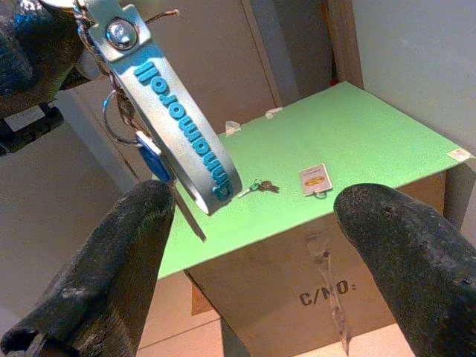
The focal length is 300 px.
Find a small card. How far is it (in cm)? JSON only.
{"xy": [314, 178], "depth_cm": 57.4}
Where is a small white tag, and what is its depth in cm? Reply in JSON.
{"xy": [460, 154], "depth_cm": 49.2}
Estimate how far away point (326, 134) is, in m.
0.694
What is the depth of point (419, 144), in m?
0.545
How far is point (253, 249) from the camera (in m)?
0.545
